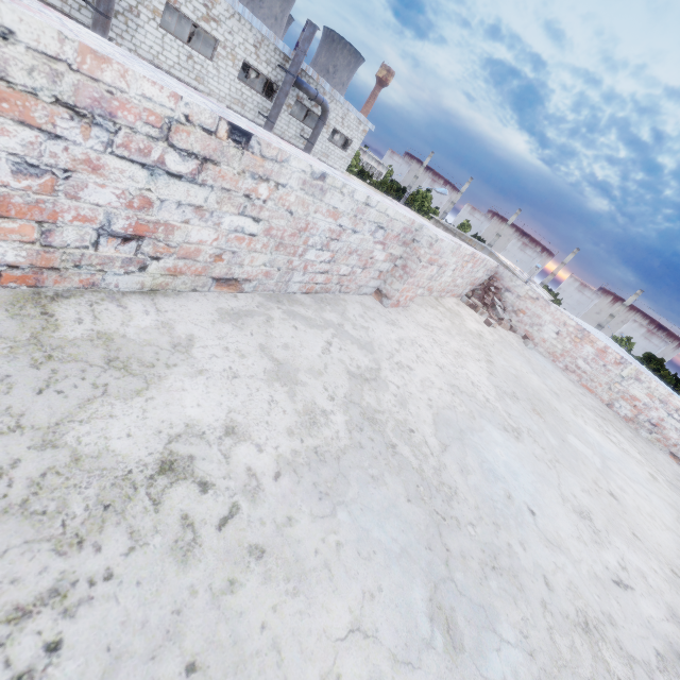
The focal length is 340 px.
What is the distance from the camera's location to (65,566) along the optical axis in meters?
0.72

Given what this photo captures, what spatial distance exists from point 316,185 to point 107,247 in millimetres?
1016

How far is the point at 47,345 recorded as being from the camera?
1.08m

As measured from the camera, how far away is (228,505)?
1.02 metres

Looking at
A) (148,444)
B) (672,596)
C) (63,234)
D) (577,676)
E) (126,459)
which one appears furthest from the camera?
(672,596)

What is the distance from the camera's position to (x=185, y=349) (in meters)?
1.40

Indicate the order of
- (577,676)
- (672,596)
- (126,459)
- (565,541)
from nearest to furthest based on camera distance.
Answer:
1. (126,459)
2. (577,676)
3. (565,541)
4. (672,596)

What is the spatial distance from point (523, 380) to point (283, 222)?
141 inches

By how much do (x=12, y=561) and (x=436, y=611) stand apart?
117 cm

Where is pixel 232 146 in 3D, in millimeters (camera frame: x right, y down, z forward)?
(-423, -761, 1334)

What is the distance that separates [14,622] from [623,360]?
7.58 meters

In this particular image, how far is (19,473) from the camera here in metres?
0.80

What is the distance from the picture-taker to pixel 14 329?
106cm

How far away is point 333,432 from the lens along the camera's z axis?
4.97 ft

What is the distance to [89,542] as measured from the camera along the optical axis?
78cm

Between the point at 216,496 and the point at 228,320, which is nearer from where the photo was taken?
the point at 216,496

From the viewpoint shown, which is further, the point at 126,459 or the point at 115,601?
the point at 126,459

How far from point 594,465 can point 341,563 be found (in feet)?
10.5

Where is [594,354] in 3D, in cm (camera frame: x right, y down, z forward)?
(454, 26, 607)

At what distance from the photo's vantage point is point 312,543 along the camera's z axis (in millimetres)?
1070

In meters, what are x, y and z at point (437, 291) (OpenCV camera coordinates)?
(1.40, -0.70, 4.89)

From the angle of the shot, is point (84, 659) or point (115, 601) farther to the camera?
point (115, 601)

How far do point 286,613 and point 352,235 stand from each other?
2070 mm
